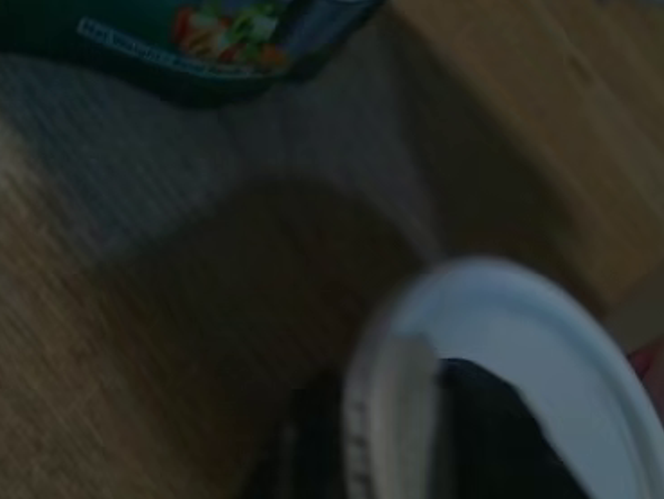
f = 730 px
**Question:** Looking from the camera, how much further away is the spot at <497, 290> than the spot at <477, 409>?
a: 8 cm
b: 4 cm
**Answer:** b

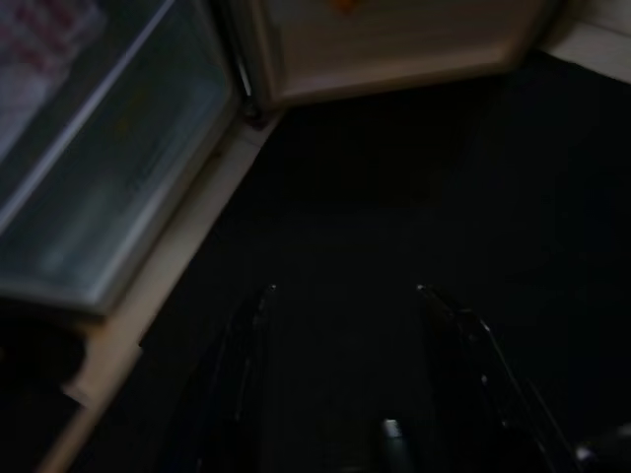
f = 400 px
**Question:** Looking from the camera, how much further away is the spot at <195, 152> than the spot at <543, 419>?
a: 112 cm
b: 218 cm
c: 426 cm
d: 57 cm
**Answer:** d

